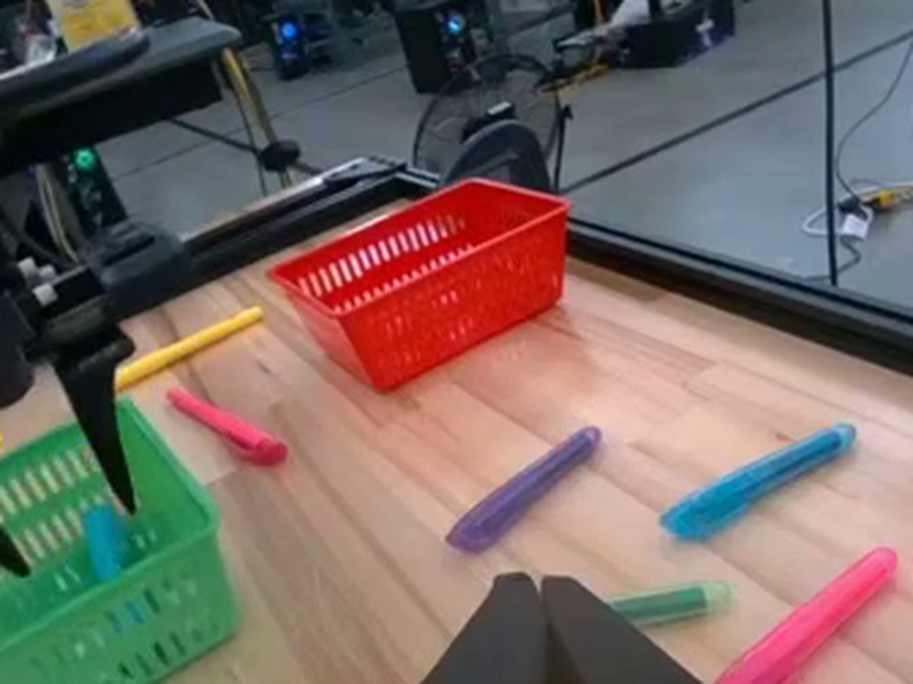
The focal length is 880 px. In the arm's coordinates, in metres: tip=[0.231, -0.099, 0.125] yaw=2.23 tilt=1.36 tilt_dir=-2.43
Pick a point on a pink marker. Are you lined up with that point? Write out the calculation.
Pink marker: pixel (753, 679)
Going straight down, the gripper lands: below the image
Gap right in the image: about 0.047 m
Gap up in the image: about 0.103 m
Image right, in the arm's axes = (cos(yaw), sin(yaw)) = (cos(2.23), sin(2.23)) = (-0.612, 0.790)
Image up, in the arm's axes = (-sin(yaw), cos(yaw)) = (-0.790, -0.612)
Move = gap right * image right + gap up * image up = 0.047 * (-0.612, 0.790) + 0.103 * (-0.790, -0.612) = (-0.110, -0.026) m
Target = tip + move = (0.231, -0.099) + (-0.110, -0.026) = (0.121, -0.125) m
Length of the move = sqrt((-0.110)^2 + (-0.026)^2) = 0.113 m
Lined up (within 0.02 m)? 0.113 >= 0.02, so no
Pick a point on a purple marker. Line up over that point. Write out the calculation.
Purple marker: pixel (481, 527)
Going straight down, the gripper lands: below the image
Gap right in the image: about -0.034 m
Gap up in the image: about 0.205 m
Image right, in the arm's axes = (cos(yaw), sin(yaw)) = (cos(2.23), sin(2.23)) = (-0.612, 0.790)
Image up, in the arm's axes = (-sin(yaw), cos(yaw)) = (-0.790, -0.612)
Move = gap right * image right + gap up * image up = -0.034 * (-0.612, 0.790) + 0.205 * (-0.790, -0.612) = (-0.141, -0.152) m
Target = tip + move = (0.231, -0.099) + (-0.141, -0.152) = (0.090, -0.251) m
Length of the move = sqrt((-0.141)^2 + (-0.152)^2) = 0.207 m
Lined up before moving (within 0.02 m)? 0.207 >= 0.02, so no
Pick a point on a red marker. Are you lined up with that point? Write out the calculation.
Red marker: pixel (257, 448)
Going straight down, the gripper lands: below the image
Gap right in the image: about -0.149 m
Gap up in the image: about 0.307 m
Image right, in the arm's axes = (cos(yaw), sin(yaw)) = (cos(2.23), sin(2.23)) = (-0.612, 0.790)
Image up, in the arm's axes = (-sin(yaw), cos(yaw)) = (-0.790, -0.612)
Move = gap right * image right + gap up * image up = -0.149 * (-0.612, 0.790) + 0.307 * (-0.790, -0.612) = (-0.151, -0.306) m
Target = tip + move = (0.231, -0.099) + (-0.151, -0.306) = (0.080, -0.405) m
Length of the move = sqrt((-0.151)^2 + (-0.306)^2) = 0.341 m
Lined up (within 0.02 m)? 0.341 >= 0.02, so no
